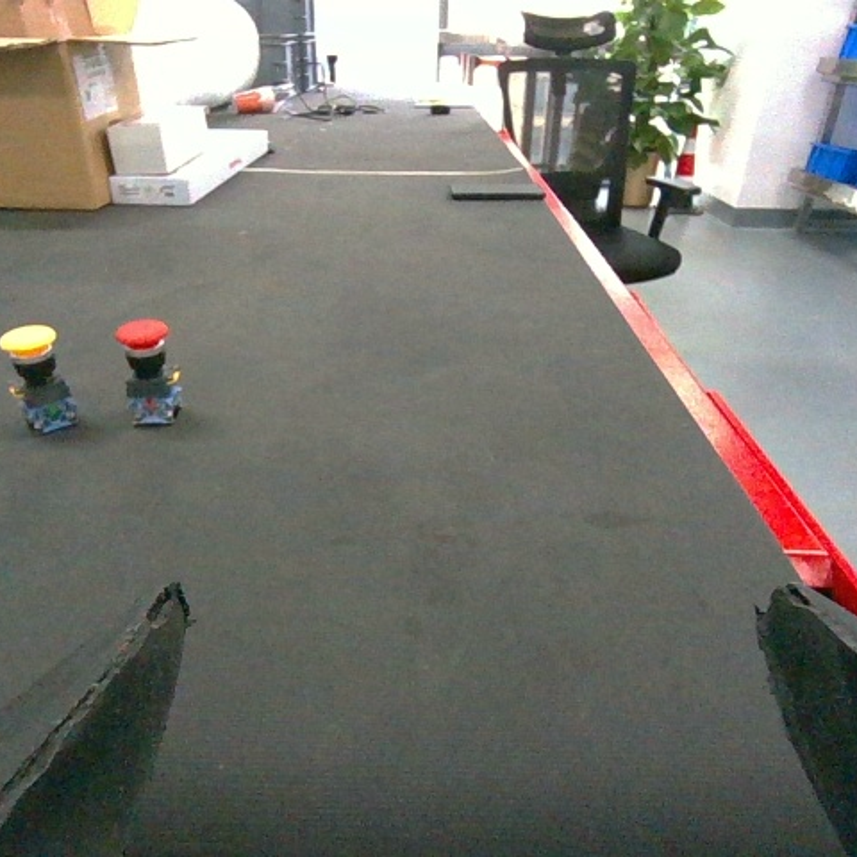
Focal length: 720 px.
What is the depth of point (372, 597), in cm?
41.0
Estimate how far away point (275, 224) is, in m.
1.11
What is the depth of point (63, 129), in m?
1.10
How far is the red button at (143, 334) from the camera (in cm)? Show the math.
True size ≈ 3.7 cm
Edges: (117, 338), (168, 331)
Size in the image = √((168 - 117)² + (338 - 331)²) = 51 px
Depth = focal length · true size / size in the image = 720 · 3.7 / 51 = 52.2 cm
